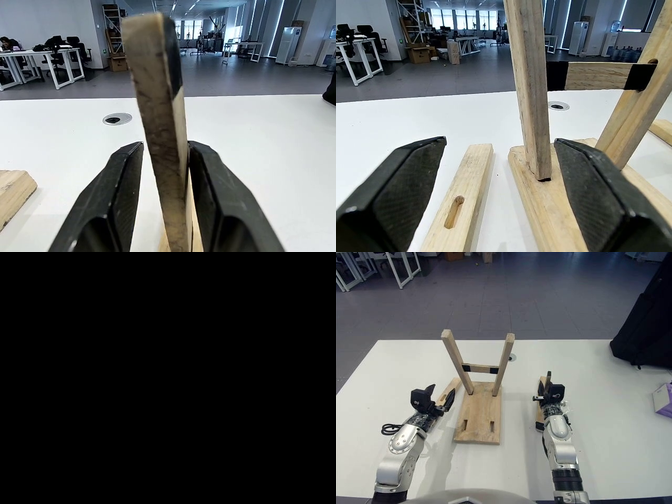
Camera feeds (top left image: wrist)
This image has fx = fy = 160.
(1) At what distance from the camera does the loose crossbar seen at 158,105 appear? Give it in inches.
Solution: ~2.2 in
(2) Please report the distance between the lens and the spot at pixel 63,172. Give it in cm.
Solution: ~19.5 cm
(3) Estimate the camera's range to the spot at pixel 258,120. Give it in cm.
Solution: ~31.5 cm
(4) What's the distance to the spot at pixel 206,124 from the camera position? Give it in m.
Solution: ~0.302 m
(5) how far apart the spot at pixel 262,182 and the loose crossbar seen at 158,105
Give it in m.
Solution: ~0.181 m
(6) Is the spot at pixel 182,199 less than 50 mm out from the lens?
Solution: no
